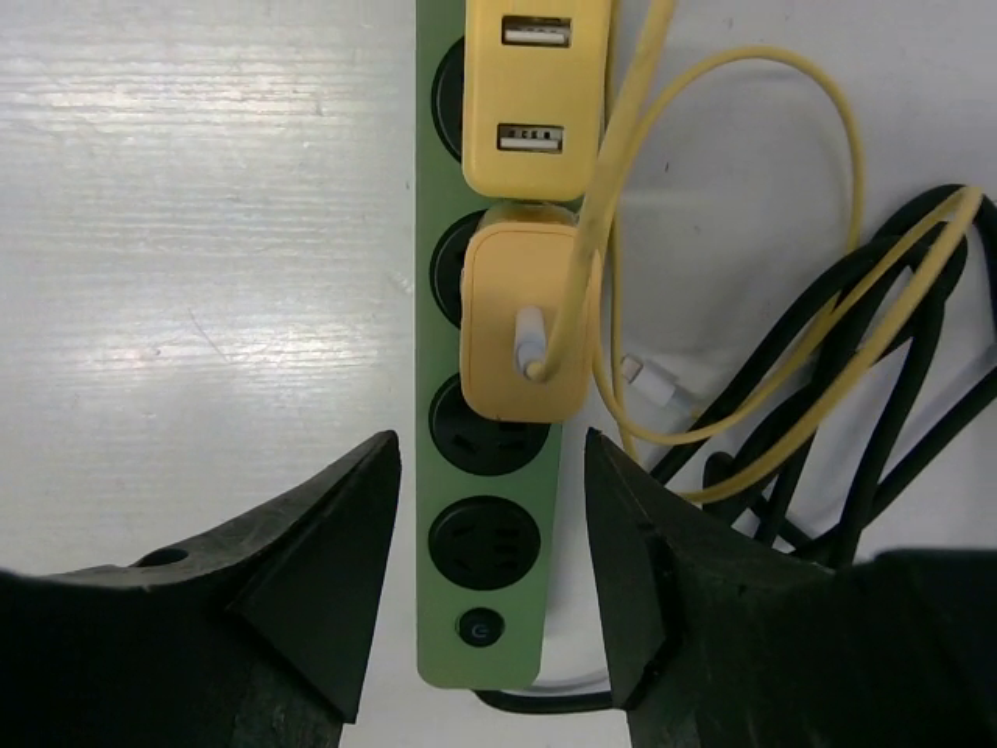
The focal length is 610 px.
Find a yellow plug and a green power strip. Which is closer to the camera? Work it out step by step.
Yellow plug: at (535, 53), depth ~ 10.8 cm
Green power strip: at (479, 622), depth ~ 21.3 cm
Comparison: 10.8 < 21.3
Closer to the camera: yellow plug
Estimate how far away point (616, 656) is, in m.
0.10
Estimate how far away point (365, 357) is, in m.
0.21
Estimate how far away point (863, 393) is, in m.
0.22
